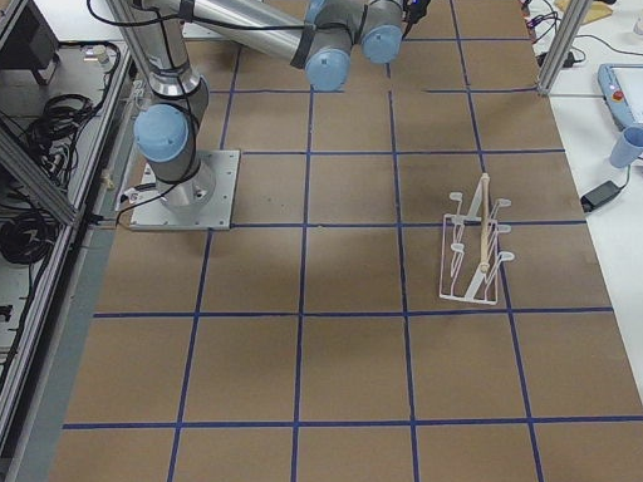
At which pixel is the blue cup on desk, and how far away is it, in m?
(632, 142), 1.306 m
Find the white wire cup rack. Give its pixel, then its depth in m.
(469, 240), 1.151 m
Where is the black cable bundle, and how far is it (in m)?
(50, 137), 2.170 m
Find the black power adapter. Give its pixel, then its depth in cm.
(605, 192), 129.5 cm
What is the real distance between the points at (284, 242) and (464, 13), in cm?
108.5
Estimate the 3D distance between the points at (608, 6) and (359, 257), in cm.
145.5
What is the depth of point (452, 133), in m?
1.330
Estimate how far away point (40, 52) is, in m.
2.252
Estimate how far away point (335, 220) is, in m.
1.184
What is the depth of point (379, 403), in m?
0.961
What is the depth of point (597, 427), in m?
0.935
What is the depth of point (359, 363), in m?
1.004
